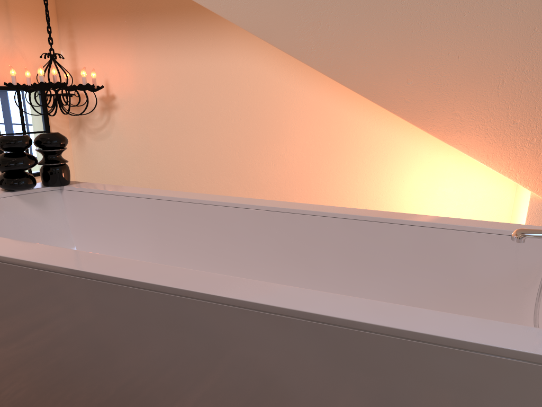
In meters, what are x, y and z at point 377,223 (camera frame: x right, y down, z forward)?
(0.32, 0.00, 1.42)

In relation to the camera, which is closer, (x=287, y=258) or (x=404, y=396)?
(x=404, y=396)

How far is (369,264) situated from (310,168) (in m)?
1.66

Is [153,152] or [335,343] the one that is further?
[153,152]

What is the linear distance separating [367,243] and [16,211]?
127 centimetres

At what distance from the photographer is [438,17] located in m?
1.59

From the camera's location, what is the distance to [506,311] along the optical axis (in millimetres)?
1348

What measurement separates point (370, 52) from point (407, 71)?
0.16 metres

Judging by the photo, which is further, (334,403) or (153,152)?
(153,152)

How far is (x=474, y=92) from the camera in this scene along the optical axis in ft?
5.81

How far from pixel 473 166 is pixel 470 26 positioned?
1.25 m

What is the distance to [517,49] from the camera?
5.23 feet

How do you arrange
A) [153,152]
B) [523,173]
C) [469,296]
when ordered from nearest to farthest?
[469,296]
[523,173]
[153,152]

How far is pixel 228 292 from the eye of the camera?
0.86 meters

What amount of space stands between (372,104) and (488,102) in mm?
1078

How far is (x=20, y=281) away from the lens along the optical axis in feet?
3.42

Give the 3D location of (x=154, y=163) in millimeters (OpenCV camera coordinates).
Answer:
(-869, -439, 3506)

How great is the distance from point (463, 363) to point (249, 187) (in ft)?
8.61

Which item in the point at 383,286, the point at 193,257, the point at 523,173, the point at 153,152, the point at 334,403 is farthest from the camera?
the point at 153,152

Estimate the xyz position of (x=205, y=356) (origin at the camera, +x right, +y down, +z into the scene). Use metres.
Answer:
(-0.13, 0.26, 0.91)

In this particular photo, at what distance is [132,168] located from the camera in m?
3.60

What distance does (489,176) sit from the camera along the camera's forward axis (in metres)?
2.67

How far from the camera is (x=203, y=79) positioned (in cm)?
319
